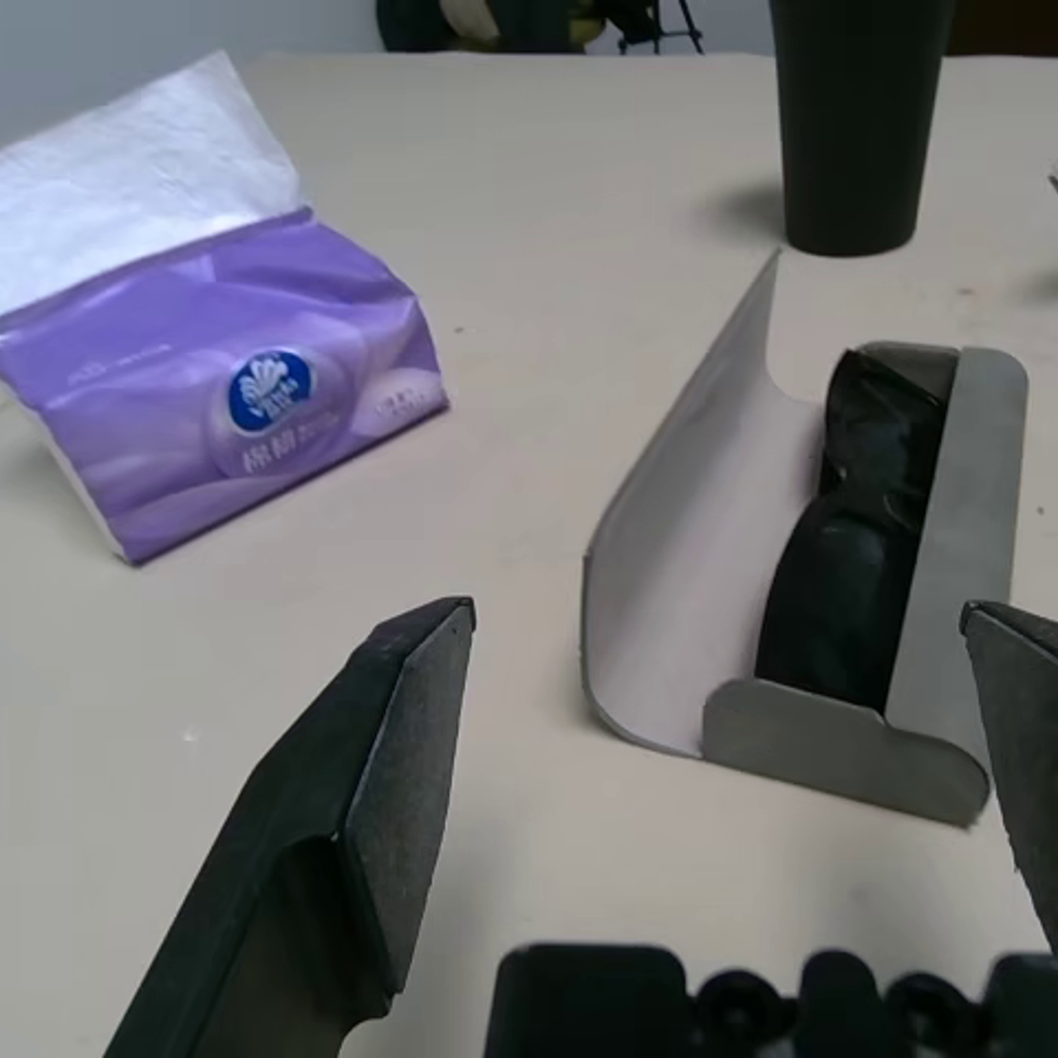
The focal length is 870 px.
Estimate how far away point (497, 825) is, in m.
0.180
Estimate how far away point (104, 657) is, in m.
0.230
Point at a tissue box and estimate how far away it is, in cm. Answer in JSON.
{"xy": [206, 347], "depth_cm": 23.7}
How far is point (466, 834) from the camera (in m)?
0.180
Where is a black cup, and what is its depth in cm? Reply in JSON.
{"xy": [858, 60], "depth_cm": 34.4}
